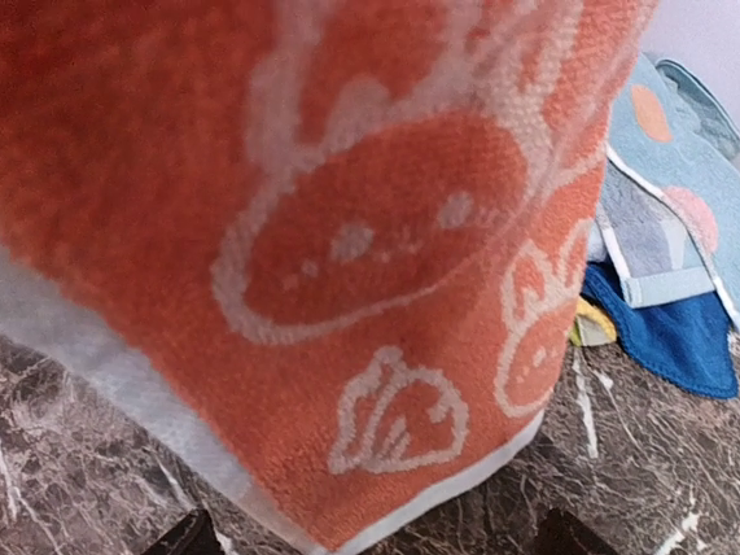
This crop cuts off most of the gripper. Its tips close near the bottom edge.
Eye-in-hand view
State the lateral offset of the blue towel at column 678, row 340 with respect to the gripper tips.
Approximately 15.6 cm right.

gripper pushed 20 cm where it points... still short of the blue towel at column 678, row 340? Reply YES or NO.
NO

